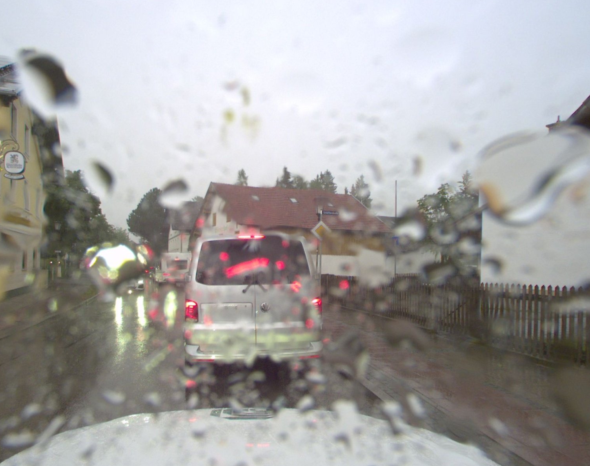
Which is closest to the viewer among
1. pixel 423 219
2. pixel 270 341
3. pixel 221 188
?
pixel 270 341

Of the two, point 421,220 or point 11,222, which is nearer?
point 11,222

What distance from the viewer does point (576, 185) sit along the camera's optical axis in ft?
61.1

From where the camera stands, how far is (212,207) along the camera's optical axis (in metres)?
38.6

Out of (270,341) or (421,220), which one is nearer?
(270,341)

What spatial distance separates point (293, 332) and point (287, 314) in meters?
0.24

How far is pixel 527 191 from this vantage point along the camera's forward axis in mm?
19930

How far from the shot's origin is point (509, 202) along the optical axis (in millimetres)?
20460

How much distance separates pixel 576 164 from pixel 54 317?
70.8 ft

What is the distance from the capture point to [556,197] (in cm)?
1907

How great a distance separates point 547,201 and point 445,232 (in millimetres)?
4734

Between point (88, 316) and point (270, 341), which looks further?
point (88, 316)

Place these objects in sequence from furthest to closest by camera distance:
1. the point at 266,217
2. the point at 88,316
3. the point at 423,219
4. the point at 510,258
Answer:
the point at 266,217
the point at 423,219
the point at 510,258
the point at 88,316

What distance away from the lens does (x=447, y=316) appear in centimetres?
777

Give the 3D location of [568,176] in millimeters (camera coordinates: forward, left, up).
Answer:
(18842, -11557, 2295)

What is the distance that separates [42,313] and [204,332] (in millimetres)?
9279

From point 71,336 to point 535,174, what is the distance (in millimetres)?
24526

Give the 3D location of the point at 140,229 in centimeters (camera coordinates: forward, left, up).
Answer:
(7105, 3065, 79)

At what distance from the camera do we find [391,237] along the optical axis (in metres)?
25.0

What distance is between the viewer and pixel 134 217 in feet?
236

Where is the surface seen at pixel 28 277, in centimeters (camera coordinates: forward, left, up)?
(1752, 1372, -220)

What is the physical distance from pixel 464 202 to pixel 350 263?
1087 centimetres

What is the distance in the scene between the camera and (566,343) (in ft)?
21.1
